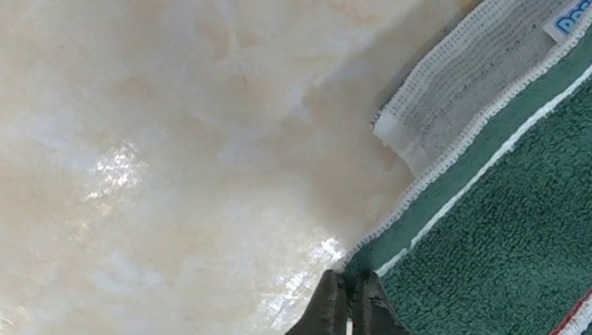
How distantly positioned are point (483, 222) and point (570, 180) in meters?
0.03

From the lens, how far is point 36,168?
163 millimetres

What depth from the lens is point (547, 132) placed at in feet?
0.58

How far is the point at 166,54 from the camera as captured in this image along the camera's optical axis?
15.7 cm

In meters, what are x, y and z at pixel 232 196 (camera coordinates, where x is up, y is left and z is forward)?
(-0.009, 0.018, 0.173)

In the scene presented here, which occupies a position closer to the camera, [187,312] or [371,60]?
[371,60]

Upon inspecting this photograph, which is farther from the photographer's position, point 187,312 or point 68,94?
point 187,312

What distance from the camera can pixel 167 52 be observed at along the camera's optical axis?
0.16 m

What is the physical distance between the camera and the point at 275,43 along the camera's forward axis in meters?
0.16

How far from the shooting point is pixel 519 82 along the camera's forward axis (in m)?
0.17

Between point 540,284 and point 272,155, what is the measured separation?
4.15 inches

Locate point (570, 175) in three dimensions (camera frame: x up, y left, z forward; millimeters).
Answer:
(-2, -90, 181)

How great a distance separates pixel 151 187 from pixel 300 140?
1.76 inches

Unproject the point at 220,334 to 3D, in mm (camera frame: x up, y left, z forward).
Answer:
(-55, 24, 189)

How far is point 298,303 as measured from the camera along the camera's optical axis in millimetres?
189

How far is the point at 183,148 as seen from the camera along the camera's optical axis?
166 mm

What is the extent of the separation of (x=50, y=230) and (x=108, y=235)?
0.052 feet

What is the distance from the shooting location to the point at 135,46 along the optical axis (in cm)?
15.6

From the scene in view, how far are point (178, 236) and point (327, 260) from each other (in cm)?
4.7

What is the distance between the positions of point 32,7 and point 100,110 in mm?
29

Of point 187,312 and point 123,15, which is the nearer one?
point 123,15
